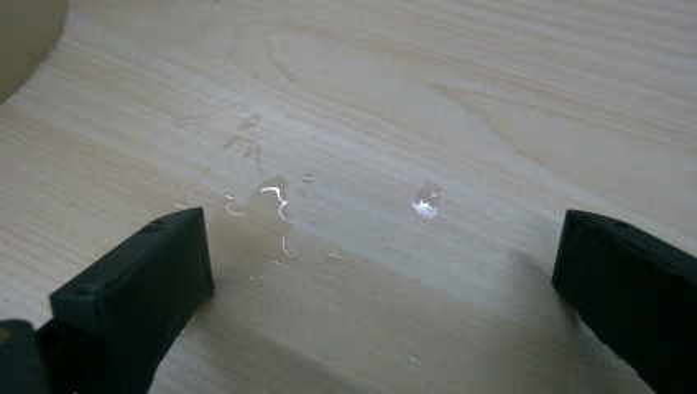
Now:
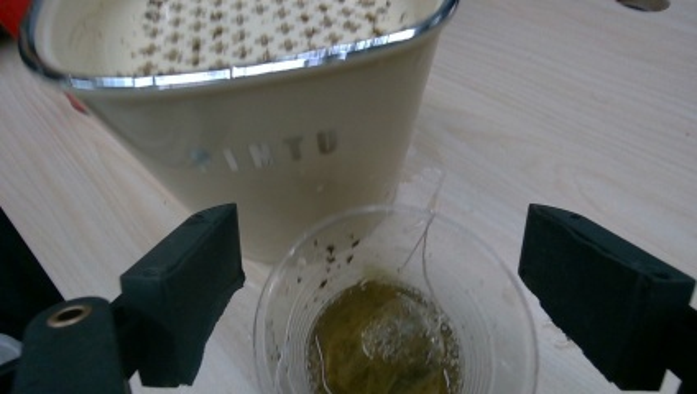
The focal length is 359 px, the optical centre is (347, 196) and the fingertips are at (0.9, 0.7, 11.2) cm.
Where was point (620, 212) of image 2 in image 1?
[327, 73]
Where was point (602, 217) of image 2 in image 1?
[296, 85]
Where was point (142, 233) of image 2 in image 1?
out of view
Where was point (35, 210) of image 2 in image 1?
out of view
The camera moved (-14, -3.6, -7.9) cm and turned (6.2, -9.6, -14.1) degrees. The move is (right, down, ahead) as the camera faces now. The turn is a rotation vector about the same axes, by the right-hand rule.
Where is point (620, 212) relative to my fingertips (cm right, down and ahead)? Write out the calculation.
Same point in image 1: (327, 73)
Lens distortion: small
With the camera's turn undone = (327, 73) rotated by (-6.2, 9.6, 14.1) degrees = (412, 120)
Shift in x = 412 − 620 = -208 px
Pixels from centre = 412 − 347 = 65 px
Depth = (focal length × move right − pixels from centre × move ahead) / shift = (359 × (-14) − 65 × (-7.9)) / (-208) = (-5026 − (-513.5)) / (-208) = -4512.5 / (-208) = 21.7 cm
Right of the camera ≈ 16.7 cm
Down from the camera ≈ 1.0 cm
From the fingertips = (right, down, depth) − fingertips = (16.7, 1.0, 21.7) − (0.9, 0.7, 11.2) = (15.8, 0.3, 10.5) cm
Is that point where the fingertips would close? no
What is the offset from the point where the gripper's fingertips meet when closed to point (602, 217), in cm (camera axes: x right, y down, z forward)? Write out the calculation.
Same point in image 1: (296, 85)
Lens distortion: small
With the camera's turn undone = (296, 85) rotated by (-6.2, 9.6, 14.1) degrees = (379, 125)
Shift in x = 379 − 602 = -223 px
Pixels from centre = 379 − 347 = 32 px
Depth = (focal length × move right − pixels from centre × move ahead) / shift = (359 × (-14) − 32 × (-7.9)) / (-223) = (-5026 − (-252.8)) / (-223) = -4773.2 / (-223) = 21.4 cm
Right of the camera ≈ 15.4 cm
Down from the camera ≈ 1.3 cm
From the fingertips = (right, down, depth) − fingertips = (15.4, 1.3, 21.4) − (0.9, 0.7, 11.2) = (14.5, 0.6, 10.2) cm
Is that point where the fingertips would close? no
